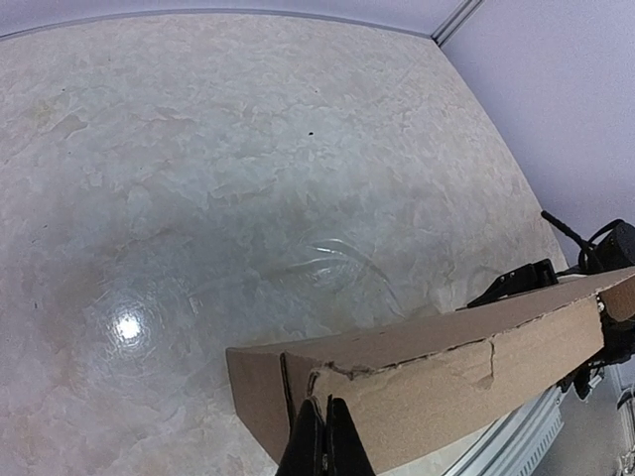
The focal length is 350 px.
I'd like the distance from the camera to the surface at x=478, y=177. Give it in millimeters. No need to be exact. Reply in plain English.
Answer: The surface at x=478, y=177 appears at a camera distance of 563 mm.
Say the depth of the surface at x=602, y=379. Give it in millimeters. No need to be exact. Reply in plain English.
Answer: The photo places the surface at x=602, y=379 at a depth of 541 mm.
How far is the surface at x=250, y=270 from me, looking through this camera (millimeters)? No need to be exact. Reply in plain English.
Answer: The z-distance from the camera to the surface at x=250, y=270 is 326 mm.
